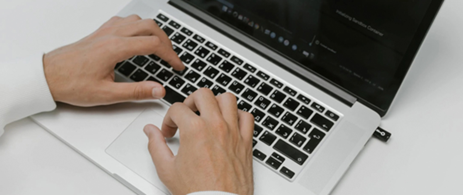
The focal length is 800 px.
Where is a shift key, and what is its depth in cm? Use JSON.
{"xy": [290, 152], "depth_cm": 96.9}
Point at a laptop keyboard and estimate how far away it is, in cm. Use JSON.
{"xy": [252, 93], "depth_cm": 101.9}
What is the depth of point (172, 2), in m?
1.115
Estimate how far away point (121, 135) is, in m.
0.984
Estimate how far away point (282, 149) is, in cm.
97.0
